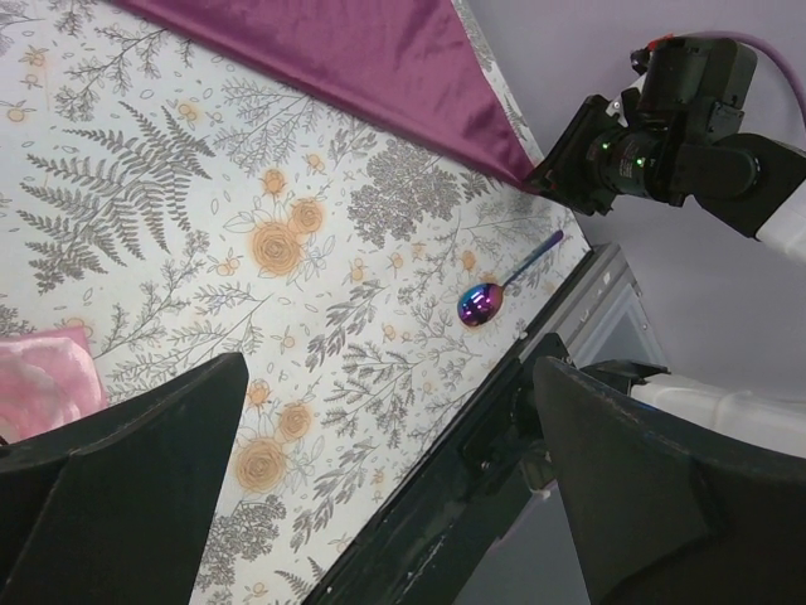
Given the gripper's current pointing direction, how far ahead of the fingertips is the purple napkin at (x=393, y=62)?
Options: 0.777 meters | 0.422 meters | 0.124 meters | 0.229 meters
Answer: 0.422 meters
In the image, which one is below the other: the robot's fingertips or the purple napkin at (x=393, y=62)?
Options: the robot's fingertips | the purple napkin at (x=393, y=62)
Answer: the robot's fingertips
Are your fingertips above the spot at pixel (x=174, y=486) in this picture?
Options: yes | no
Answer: yes
